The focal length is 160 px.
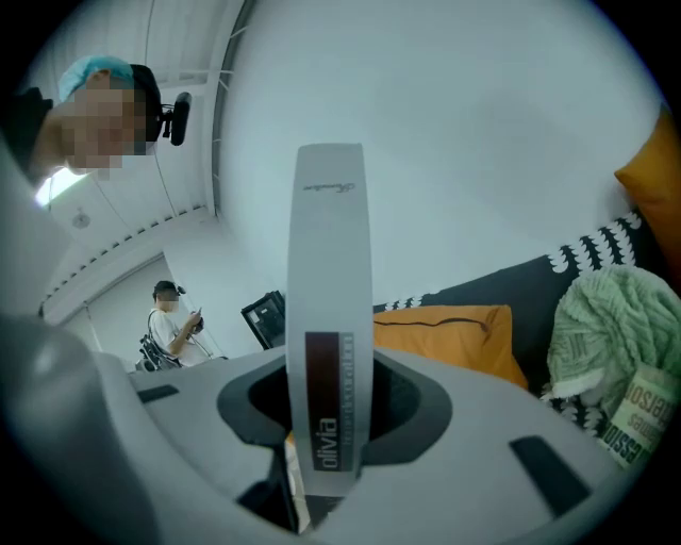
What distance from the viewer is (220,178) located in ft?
5.290

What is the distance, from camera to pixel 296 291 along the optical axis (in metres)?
0.069

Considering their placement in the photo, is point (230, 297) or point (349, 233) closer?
point (349, 233)

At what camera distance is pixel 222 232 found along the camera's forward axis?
2.216 metres

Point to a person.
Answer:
[171, 319]

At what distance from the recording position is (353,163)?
81 millimetres

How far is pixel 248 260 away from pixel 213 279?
23.28 inches

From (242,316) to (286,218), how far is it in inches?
69.78

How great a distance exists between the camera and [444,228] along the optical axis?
16.77 inches

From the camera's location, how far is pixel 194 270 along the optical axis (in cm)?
183.7

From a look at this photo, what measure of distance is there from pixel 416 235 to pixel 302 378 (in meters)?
0.536

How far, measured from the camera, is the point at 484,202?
31.8 centimetres

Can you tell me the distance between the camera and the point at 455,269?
44.8 cm

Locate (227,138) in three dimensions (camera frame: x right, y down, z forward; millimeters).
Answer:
(-1076, -1218, 1109)

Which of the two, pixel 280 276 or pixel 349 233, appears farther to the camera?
pixel 280 276

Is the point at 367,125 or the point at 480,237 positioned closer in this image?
the point at 480,237

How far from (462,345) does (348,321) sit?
0.330 meters

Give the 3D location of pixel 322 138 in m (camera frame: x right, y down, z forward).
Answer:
(-0.067, -0.515, 0.551)
